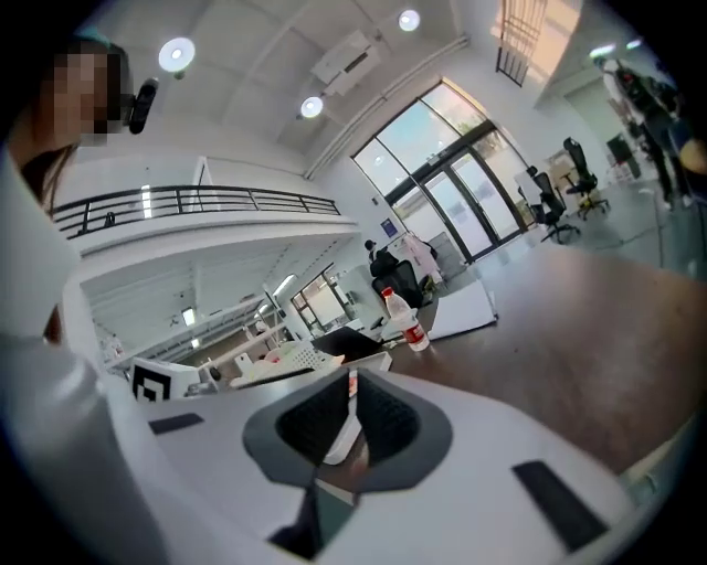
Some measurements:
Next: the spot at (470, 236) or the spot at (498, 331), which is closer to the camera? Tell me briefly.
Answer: The spot at (498, 331) is closer to the camera.
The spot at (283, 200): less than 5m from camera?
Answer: yep
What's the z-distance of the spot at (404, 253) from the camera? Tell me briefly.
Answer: Looks like 3.40m.
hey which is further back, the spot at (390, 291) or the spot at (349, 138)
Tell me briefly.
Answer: The spot at (349, 138) is farther.
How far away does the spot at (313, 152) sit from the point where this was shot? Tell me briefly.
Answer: 4.02m, roughly.
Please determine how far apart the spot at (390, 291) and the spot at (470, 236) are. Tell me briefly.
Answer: ~3.99m
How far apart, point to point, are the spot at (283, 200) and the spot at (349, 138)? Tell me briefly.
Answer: Best guess: 2.48m.
